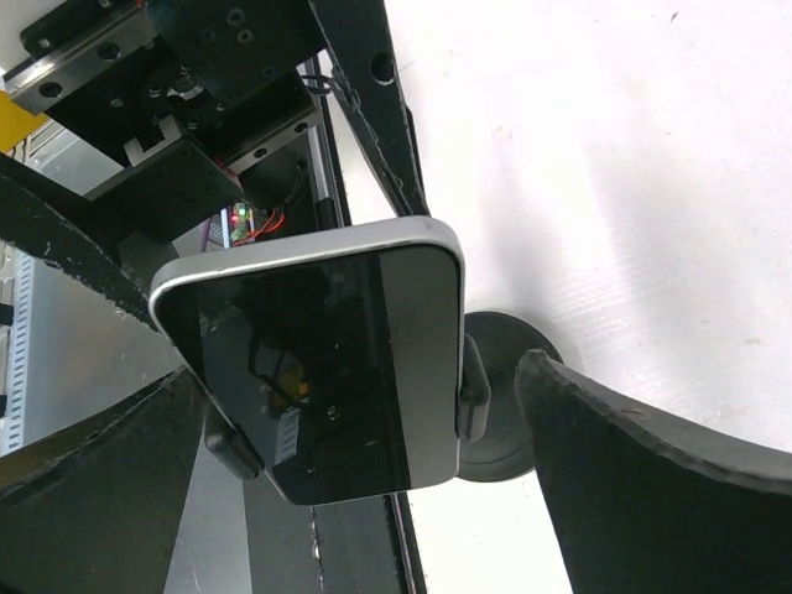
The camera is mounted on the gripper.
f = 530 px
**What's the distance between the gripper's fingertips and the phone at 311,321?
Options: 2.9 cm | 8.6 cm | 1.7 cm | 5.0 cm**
2.9 cm

